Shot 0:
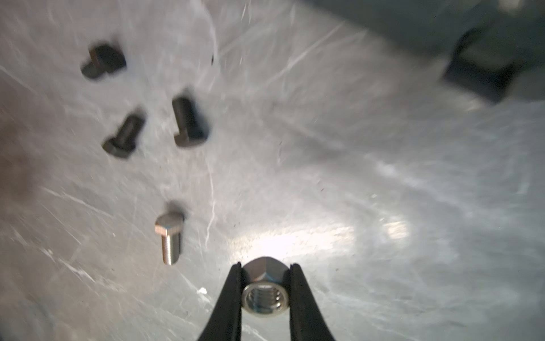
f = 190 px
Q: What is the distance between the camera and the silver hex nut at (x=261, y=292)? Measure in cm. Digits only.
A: 9.3
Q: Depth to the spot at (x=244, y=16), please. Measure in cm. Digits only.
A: 15.2
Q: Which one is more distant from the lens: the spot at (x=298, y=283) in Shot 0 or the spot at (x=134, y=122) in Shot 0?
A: spot at (x=134, y=122) in Shot 0
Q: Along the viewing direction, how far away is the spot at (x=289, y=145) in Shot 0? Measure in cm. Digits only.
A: 15.9
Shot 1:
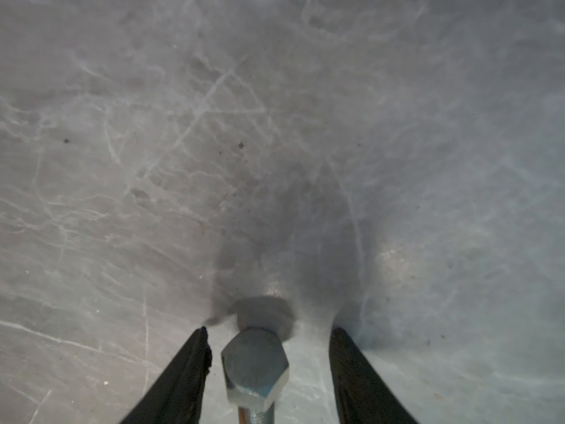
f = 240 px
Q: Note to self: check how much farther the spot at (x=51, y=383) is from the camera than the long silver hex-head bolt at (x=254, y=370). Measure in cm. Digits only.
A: 5.2
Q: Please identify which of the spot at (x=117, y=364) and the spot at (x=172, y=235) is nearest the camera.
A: spot at (x=172, y=235)
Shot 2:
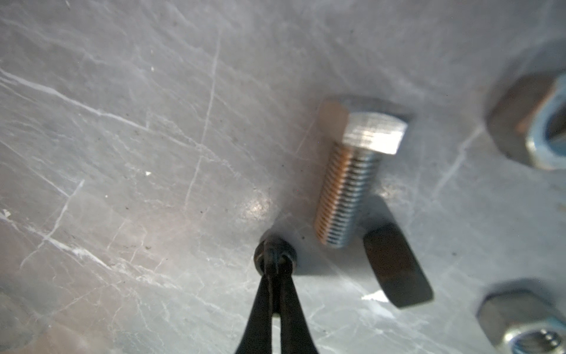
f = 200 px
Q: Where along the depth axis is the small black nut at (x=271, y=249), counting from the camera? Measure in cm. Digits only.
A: 9.2
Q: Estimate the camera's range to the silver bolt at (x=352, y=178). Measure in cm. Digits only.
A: 6.1
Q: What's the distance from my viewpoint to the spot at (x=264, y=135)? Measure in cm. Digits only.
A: 8.1
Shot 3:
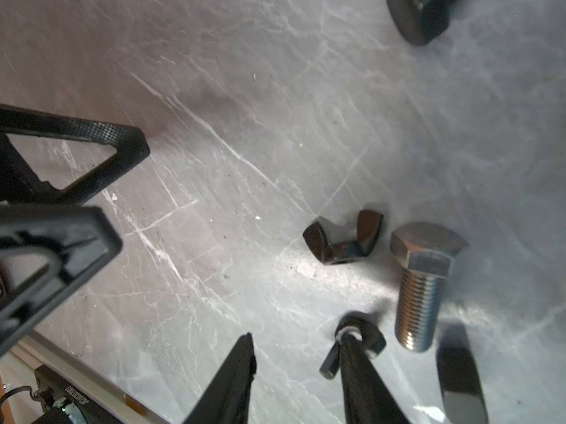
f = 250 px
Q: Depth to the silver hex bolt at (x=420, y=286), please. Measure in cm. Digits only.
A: 9.2
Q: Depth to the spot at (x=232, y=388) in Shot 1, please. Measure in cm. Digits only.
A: 8.3
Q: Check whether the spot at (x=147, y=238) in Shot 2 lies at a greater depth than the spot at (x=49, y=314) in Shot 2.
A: nope
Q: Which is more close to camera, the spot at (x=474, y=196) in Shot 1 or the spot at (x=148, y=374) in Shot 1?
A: spot at (x=474, y=196) in Shot 1
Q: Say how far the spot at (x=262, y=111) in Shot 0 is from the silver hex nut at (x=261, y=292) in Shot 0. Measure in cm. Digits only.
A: 12.1
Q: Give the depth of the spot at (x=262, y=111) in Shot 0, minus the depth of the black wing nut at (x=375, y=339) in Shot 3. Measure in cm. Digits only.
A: 4.6
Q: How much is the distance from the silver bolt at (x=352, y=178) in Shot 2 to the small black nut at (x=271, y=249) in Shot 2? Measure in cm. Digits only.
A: 5.2
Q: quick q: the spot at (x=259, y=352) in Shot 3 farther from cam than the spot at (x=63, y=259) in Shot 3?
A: yep
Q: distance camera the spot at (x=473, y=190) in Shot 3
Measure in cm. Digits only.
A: 9.2
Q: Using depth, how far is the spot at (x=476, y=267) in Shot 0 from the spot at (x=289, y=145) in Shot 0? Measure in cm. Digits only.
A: 15.9
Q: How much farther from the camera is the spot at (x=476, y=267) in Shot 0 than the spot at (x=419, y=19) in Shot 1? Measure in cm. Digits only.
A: 7.4
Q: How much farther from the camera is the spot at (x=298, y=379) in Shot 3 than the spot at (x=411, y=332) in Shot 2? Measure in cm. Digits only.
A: 5.8
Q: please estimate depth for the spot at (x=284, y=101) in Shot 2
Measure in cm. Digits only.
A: 7.5
